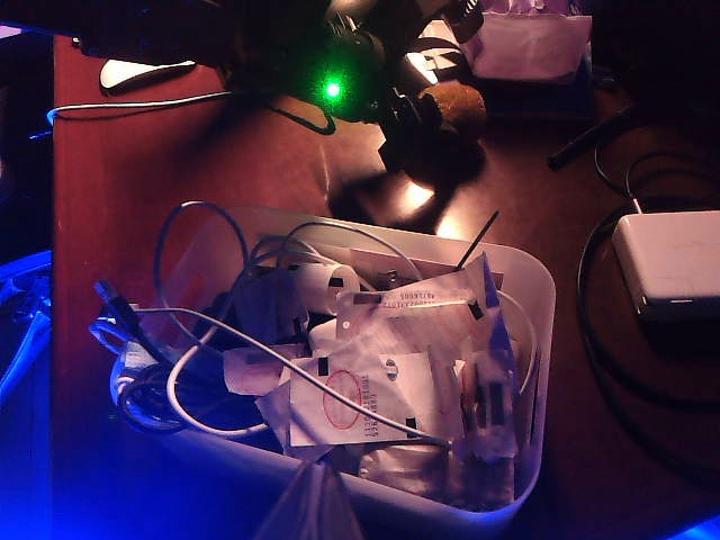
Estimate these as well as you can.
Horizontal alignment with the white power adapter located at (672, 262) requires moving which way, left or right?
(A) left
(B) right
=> B
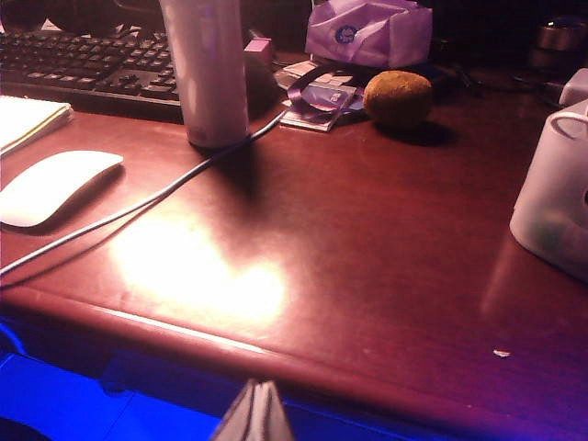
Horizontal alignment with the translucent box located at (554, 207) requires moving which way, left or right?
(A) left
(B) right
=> B
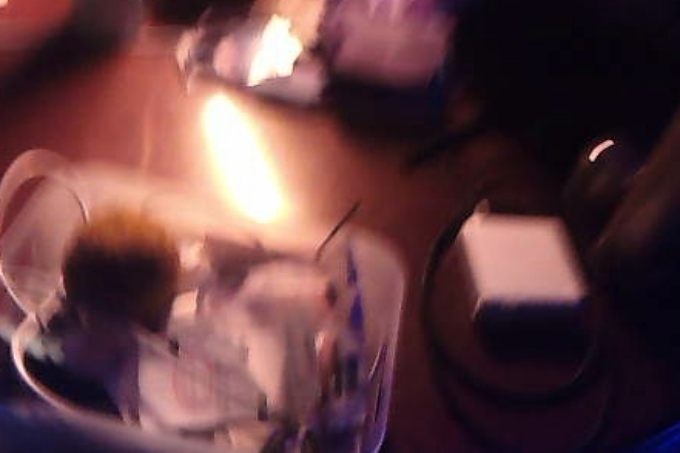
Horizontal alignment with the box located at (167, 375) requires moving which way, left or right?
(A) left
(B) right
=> A
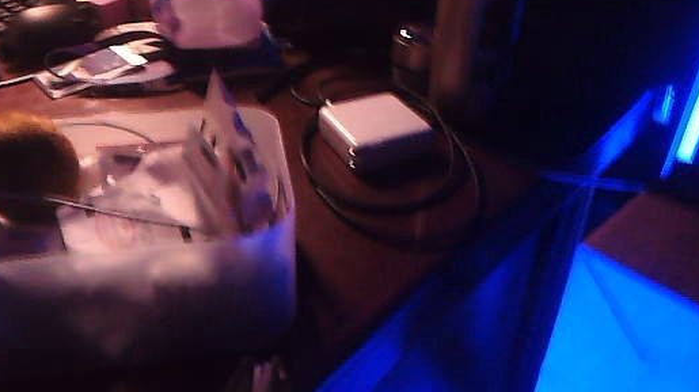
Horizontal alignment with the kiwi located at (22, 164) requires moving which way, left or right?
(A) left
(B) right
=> A
